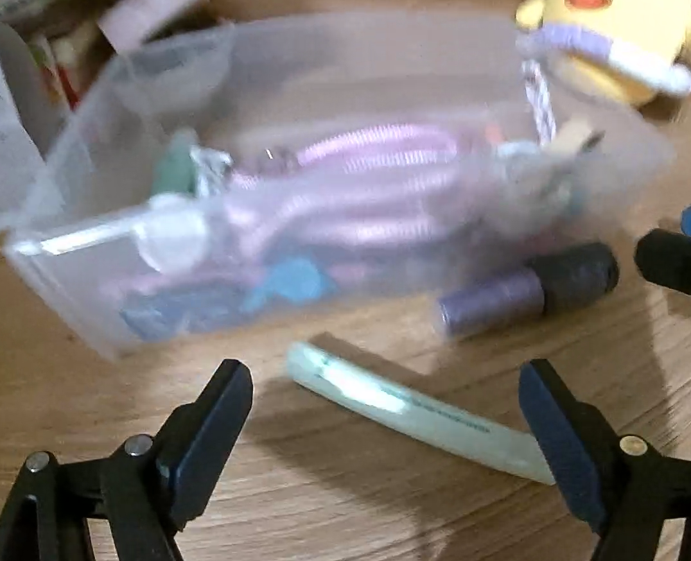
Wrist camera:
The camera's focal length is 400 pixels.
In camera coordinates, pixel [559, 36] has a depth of 9 inches.
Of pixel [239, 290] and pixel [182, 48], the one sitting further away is pixel [182, 48].
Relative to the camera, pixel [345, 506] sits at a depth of 5 inches.
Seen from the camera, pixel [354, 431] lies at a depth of 5 inches.
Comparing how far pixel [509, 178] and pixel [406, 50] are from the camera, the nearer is pixel [509, 178].
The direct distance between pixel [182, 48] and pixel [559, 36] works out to 11 inches.
